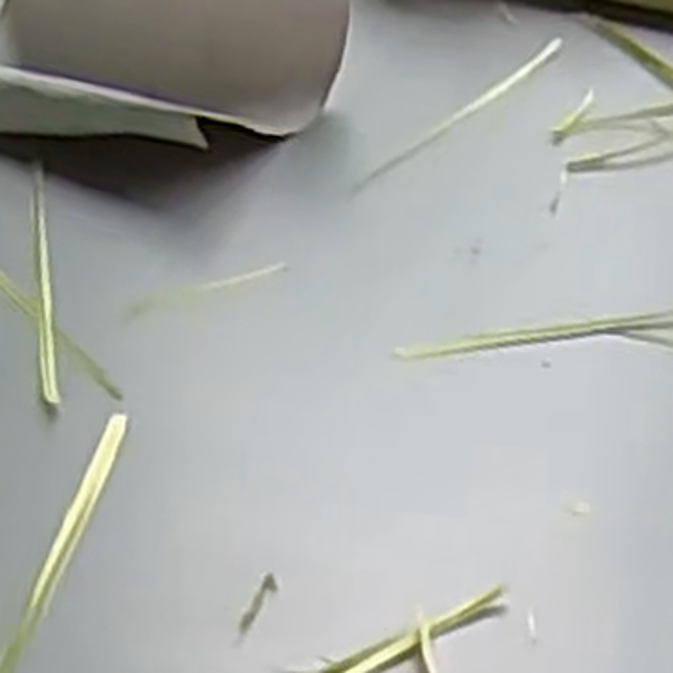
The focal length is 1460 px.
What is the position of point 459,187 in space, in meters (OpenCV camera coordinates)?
(0.035, -0.042, 0.417)

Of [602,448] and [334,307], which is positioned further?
[334,307]

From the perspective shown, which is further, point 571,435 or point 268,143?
point 268,143

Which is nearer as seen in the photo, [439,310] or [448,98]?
[439,310]

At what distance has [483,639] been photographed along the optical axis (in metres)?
0.301

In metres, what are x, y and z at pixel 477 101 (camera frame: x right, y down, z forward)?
(0.043, -0.071, 0.449)

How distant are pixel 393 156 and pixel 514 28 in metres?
0.074

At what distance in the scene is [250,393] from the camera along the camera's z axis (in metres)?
0.352

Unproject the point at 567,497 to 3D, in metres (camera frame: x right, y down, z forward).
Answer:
(0.052, 0.036, 0.330)

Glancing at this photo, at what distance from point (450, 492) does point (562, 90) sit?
6.56 inches

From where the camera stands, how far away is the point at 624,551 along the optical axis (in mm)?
319

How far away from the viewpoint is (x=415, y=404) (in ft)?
1.152

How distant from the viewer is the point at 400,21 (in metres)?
0.477

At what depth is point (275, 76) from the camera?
44.2cm

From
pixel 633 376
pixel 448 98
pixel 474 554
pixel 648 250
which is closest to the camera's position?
pixel 474 554

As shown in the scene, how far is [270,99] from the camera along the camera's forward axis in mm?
439

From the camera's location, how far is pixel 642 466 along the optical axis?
337 mm

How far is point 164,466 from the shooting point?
0.335 m

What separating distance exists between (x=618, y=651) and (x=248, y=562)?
0.261 feet

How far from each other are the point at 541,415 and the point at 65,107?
163mm

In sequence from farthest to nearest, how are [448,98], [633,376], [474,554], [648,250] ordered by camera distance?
[448,98], [648,250], [633,376], [474,554]

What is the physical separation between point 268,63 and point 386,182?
0.055 meters

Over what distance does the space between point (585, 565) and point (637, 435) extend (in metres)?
0.042
